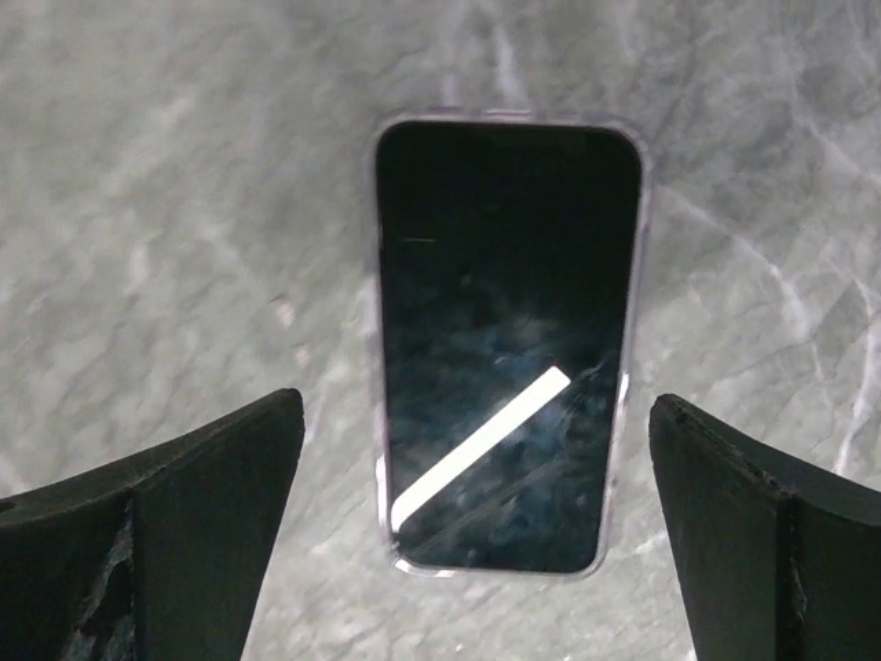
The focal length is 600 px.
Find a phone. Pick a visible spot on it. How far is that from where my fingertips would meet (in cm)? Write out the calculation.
Where the fingertips would meet: pixel (476, 403), depth: about 14.9 cm
Phone: pixel (511, 193), depth: about 16.0 cm
Ahead = object depth - fingertip depth = 16.0 - 14.9 = 1.1 cm
Right of the fingertips: about 0.9 cm
Down from the fingertips: about -5.5 cm
Straight-line distance = sqrt(ahead^2 + right^2 + down^2) = sqrt(1.1^2 + 0.9^2 + (-5.5)^2) = 5.7 cm
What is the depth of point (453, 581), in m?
0.224
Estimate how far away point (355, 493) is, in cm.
20.9
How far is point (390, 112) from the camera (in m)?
0.157
